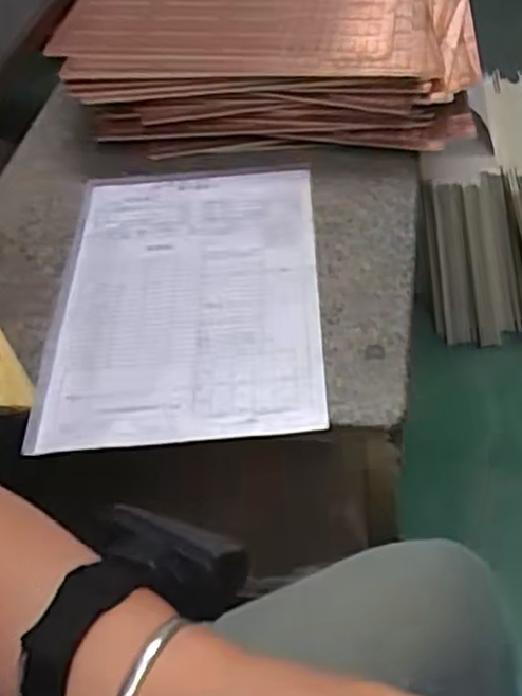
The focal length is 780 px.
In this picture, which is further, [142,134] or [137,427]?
[142,134]

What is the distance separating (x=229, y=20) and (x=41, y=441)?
452 millimetres

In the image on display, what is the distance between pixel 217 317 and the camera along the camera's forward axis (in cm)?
64.7

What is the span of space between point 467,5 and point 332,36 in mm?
196

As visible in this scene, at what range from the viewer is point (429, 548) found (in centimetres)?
58.7

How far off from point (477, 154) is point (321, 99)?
383 mm

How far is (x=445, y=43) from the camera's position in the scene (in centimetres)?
76.4

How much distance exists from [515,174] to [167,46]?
19.92 inches

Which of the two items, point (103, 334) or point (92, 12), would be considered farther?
point (92, 12)

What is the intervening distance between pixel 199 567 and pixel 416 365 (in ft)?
2.931

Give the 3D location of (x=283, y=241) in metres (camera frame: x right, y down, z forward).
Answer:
(0.020, -0.095, 0.694)

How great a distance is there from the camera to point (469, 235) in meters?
1.128

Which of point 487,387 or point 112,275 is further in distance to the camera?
point 487,387

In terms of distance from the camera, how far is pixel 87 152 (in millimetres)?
796

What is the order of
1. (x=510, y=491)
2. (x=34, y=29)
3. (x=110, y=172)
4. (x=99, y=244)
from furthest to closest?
(x=510, y=491), (x=34, y=29), (x=110, y=172), (x=99, y=244)

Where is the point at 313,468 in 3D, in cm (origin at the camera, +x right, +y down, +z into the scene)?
(6.2, 13.8, 93.0)

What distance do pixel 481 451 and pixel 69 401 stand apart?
0.703 meters

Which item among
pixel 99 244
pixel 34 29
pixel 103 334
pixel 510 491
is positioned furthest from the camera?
pixel 510 491

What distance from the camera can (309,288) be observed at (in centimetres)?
65.7

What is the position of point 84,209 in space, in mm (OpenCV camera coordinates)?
(-166, -131, 750)

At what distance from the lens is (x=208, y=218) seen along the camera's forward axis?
72.1 centimetres

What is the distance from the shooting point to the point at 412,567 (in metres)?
0.588

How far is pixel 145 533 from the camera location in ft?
1.263
